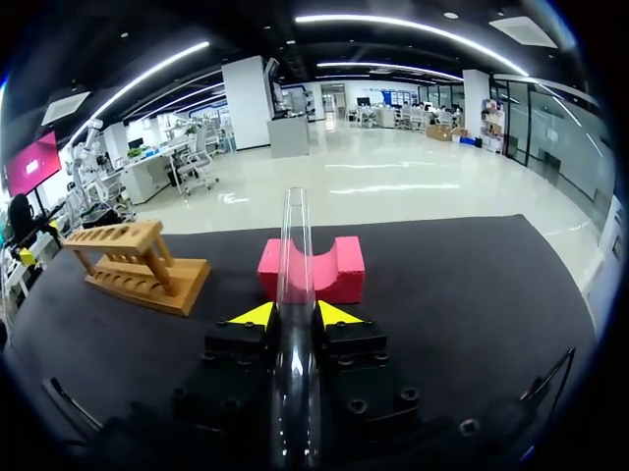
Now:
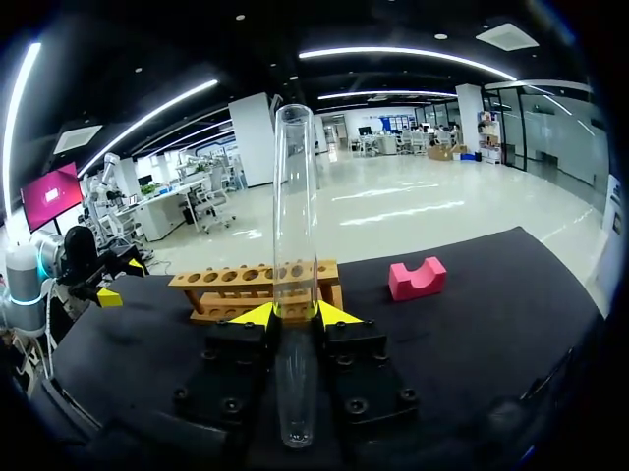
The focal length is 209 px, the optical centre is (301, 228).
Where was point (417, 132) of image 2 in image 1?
[417, 109]
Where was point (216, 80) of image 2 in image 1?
[208, 42]
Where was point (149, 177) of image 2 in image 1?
[140, 140]
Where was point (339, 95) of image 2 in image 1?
[340, 64]
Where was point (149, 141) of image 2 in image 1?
[140, 105]
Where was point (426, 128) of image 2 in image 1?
[427, 106]
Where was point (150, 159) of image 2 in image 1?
[143, 122]
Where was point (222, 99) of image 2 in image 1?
[215, 61]
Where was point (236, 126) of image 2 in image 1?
[228, 89]
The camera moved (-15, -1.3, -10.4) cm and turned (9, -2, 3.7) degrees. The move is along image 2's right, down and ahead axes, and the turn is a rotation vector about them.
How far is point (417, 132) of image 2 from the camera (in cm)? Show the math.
In image 1: (417, 109)
Lens distortion: too large to triangulate
Depth ≈ 527.7 cm
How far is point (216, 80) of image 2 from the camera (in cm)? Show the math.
In image 1: (208, 42)
Lens distortion: too large to triangulate
Depth ≈ 290.6 cm
